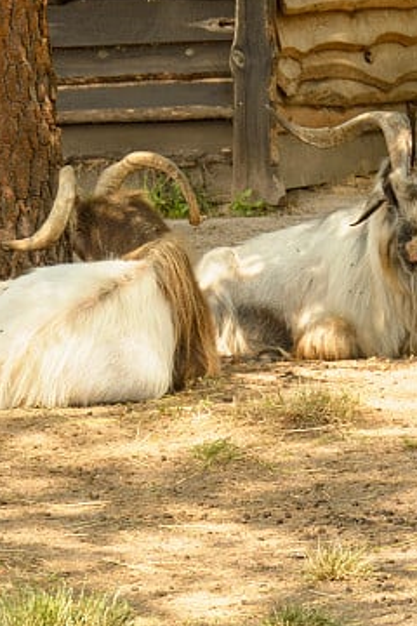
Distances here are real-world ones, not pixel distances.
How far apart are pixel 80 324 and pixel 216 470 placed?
2.10 meters

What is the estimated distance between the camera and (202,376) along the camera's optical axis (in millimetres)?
16483

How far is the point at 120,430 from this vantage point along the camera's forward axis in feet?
47.6

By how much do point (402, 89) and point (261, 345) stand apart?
30.3 feet

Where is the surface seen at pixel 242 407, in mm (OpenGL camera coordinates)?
(132, -369, -15053)

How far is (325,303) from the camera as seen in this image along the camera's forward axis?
17922mm

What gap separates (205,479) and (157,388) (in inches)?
99.1

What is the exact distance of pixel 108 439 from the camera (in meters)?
14.2

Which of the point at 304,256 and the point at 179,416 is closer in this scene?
the point at 179,416

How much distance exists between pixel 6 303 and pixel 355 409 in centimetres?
153

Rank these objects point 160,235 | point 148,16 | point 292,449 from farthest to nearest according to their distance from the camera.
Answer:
point 148,16
point 160,235
point 292,449

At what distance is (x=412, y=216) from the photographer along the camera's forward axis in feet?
55.8

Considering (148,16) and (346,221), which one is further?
(148,16)

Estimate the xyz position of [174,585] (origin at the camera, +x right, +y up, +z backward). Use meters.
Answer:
(-0.09, -0.76, -10.78)

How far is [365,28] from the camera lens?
87.8 ft

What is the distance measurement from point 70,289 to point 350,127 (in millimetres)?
3074

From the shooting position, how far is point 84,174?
85.3 ft

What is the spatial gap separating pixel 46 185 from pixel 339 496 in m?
4.15

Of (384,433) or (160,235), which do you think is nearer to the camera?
(384,433)

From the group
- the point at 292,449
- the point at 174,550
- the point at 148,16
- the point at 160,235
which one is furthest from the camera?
the point at 148,16

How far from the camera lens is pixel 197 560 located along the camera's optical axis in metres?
11.2

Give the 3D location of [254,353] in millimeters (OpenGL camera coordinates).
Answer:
(219, -194, -18323)

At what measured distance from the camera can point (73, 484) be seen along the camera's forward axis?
13.0 meters
